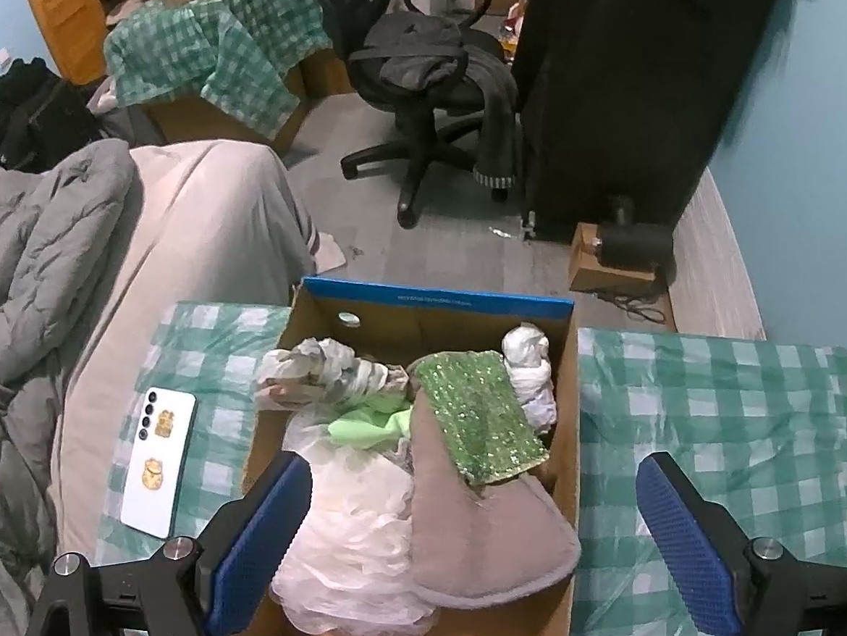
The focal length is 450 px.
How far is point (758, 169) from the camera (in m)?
0.77
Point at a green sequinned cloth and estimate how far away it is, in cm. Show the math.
Position in the image: (482, 424)
Opposite edges: (448, 351), (509, 480)
Apparent span = √((509 − 448)² + (480 − 351)²) = 143 px
Real span ≈ 10.6 cm
Depth = focal length × real span ÷ apparent span = 450 × 10.6 ÷ 143 = 33.4 cm
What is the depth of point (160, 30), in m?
0.95
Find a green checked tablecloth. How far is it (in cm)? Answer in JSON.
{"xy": [735, 424], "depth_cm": 39.7}
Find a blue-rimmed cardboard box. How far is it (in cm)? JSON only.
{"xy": [431, 299], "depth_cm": 34.3}
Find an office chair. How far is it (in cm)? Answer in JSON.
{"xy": [431, 84], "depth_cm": 98.6}
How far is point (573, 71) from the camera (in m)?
0.82
